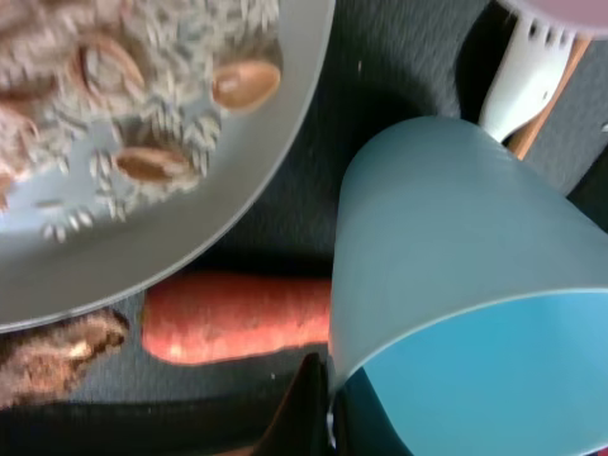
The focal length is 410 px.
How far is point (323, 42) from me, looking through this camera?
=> 0.097 m.
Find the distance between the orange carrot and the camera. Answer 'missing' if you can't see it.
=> 0.140 m.
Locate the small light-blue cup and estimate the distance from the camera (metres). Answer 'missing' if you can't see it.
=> (485, 253), 0.071 m
